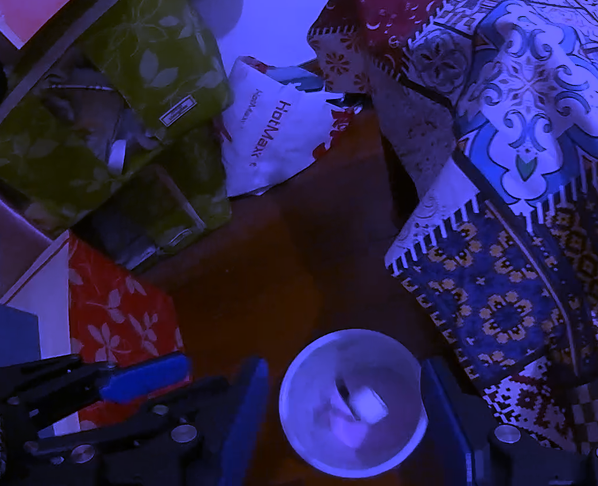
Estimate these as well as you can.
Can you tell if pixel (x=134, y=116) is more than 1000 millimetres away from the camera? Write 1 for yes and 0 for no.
0
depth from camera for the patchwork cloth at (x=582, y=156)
156 millimetres
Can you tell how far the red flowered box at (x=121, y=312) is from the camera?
561 millimetres
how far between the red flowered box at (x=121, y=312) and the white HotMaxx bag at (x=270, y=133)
475 millimetres
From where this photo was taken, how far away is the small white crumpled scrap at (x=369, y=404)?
509 millimetres
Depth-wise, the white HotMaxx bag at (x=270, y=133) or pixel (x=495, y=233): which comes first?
pixel (x=495, y=233)
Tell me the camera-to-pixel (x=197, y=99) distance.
493 millimetres
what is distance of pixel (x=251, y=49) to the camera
889 millimetres
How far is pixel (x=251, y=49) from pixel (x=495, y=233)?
907 millimetres
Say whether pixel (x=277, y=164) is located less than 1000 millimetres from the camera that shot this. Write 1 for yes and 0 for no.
1
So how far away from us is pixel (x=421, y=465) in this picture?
468 millimetres
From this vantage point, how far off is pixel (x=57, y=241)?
529 millimetres
